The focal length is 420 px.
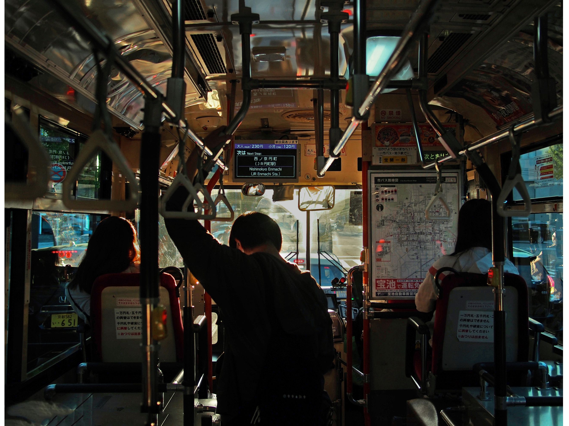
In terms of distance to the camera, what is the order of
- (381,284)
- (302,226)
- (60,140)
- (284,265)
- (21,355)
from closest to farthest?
(284,265)
(21,355)
(60,140)
(381,284)
(302,226)

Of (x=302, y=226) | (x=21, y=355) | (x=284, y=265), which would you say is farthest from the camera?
(x=302, y=226)

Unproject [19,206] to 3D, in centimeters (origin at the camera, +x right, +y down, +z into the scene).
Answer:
(-151, -3, 238)

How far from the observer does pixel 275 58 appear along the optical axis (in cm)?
276

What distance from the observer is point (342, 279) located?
17.8ft

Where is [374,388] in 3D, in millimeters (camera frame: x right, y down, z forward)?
(788, 1529, 3648)

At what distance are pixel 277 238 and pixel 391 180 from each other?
1.88 m

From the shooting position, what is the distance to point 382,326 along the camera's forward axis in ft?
12.0

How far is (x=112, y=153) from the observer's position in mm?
894

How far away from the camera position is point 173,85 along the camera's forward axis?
1074 mm

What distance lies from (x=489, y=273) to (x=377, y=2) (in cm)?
142

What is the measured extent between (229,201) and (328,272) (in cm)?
175

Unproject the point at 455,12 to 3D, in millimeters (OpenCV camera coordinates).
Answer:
(872, -1022, 2130)

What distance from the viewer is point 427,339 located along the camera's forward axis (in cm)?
274

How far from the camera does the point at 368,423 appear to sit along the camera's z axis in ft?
11.4

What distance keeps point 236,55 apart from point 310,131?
8.24 feet

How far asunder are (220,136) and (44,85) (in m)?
1.35

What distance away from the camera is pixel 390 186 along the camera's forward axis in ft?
11.9

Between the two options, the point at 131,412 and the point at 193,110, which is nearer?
the point at 131,412

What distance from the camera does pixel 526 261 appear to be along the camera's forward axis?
11.5 ft

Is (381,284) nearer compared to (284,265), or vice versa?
(284,265)

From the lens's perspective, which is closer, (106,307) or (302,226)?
(106,307)

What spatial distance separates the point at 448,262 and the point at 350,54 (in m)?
1.53
